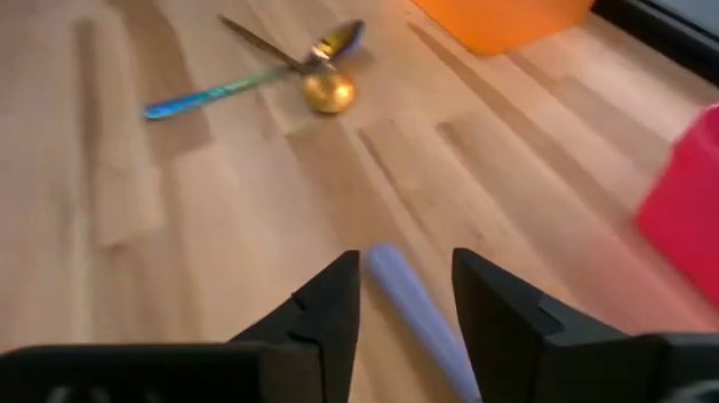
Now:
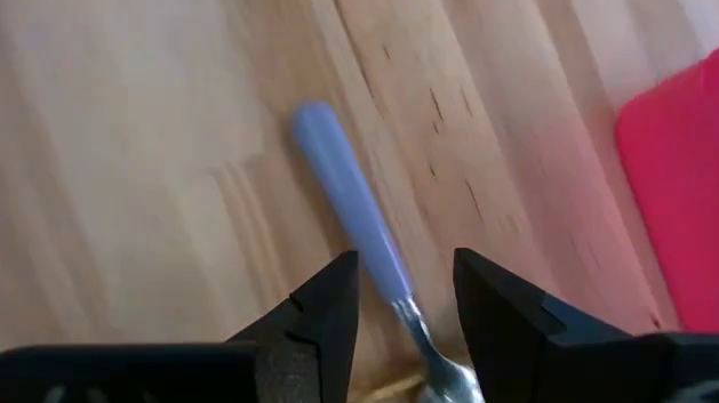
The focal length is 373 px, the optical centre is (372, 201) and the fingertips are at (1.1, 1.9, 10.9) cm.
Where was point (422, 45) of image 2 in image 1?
[457, 196]
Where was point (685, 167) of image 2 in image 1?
[702, 232]
